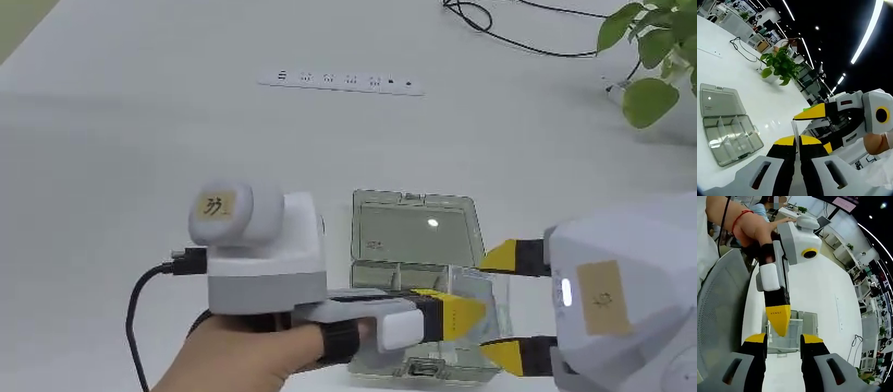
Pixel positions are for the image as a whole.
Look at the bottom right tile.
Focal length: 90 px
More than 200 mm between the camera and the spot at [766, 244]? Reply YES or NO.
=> NO
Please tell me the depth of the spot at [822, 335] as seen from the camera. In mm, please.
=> 399 mm
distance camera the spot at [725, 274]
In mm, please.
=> 185 mm
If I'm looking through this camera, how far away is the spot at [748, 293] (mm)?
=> 296 mm
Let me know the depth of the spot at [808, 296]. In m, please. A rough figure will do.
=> 0.45 m
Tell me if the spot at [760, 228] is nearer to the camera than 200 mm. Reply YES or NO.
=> YES
